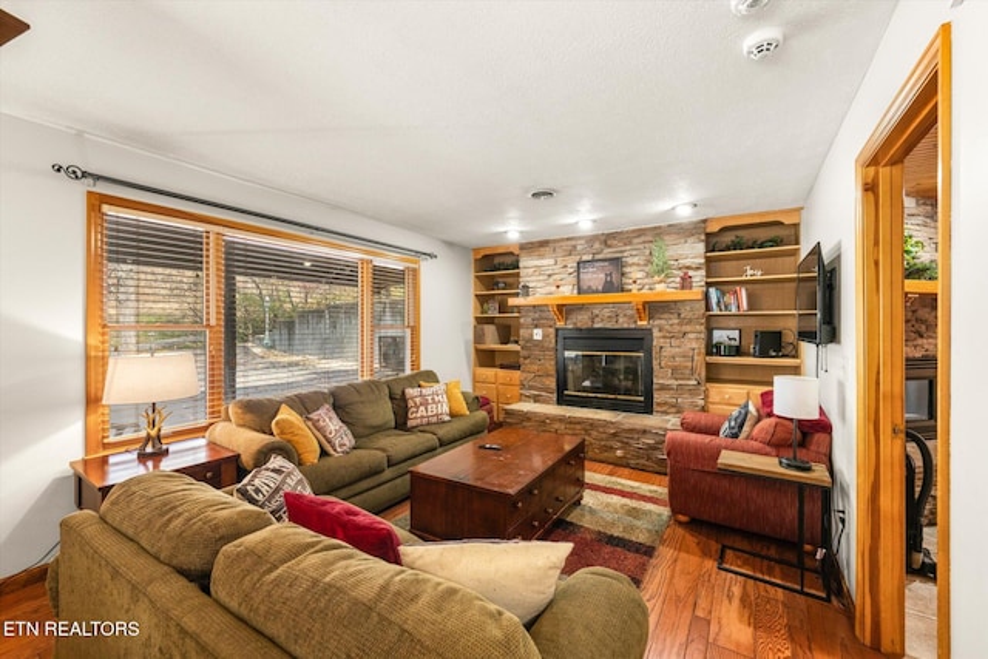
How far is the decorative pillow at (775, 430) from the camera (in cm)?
258.2
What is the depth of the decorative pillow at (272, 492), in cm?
160.5
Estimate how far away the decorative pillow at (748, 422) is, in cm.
285.9
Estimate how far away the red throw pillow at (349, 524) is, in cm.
122.2
